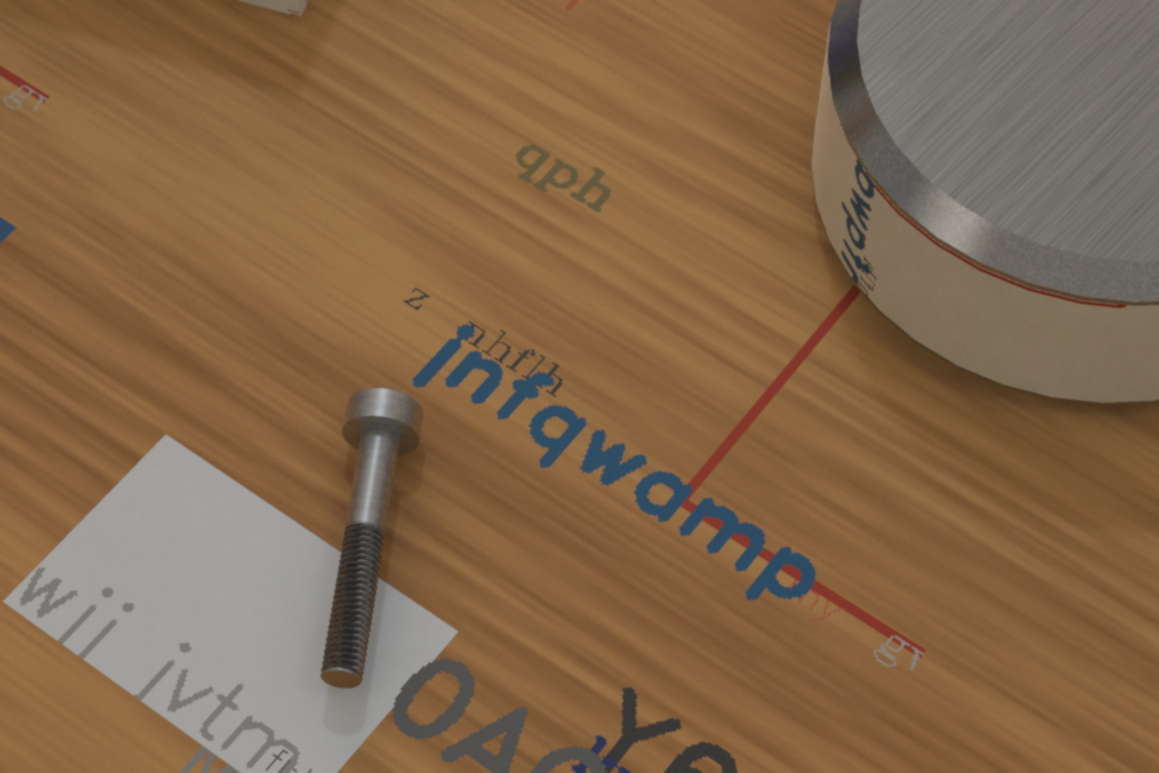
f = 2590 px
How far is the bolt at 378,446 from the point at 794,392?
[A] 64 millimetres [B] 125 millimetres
A
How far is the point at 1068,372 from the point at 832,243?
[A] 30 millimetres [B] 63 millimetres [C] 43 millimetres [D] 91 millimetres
C
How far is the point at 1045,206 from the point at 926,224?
17 millimetres.
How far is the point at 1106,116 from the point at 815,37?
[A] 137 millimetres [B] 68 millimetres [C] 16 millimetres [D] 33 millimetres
B
